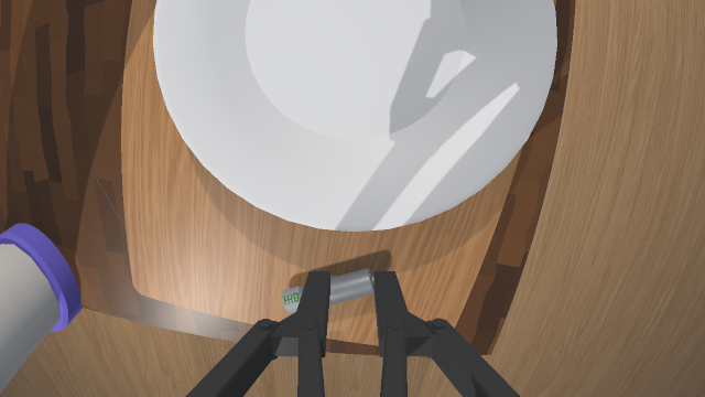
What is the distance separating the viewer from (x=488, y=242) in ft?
0.61

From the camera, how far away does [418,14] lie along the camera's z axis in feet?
0.46

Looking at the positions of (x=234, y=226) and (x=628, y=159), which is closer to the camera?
(x=234, y=226)

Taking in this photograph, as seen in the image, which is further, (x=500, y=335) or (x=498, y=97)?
(x=500, y=335)

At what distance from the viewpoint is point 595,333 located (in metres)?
1.38

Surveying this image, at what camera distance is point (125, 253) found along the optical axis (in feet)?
0.63

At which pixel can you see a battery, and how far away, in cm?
(339, 289), 18.2 cm

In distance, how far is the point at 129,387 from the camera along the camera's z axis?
1.58 meters

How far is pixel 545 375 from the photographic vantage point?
4.840 feet

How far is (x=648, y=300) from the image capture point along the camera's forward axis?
51.95 inches

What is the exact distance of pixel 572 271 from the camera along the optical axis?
124.3 centimetres

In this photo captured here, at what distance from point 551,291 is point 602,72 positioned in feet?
2.87

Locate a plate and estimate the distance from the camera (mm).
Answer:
(355, 99), 156 mm

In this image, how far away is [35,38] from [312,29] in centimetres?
17.9

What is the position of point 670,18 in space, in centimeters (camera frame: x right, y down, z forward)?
(122.0, -69.1, 85.3)

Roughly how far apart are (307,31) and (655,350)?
2496 millimetres

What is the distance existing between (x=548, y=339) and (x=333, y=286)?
5.289 ft

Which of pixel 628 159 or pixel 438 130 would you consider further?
pixel 628 159

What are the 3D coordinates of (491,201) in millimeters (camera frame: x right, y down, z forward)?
(73, 1, 177)
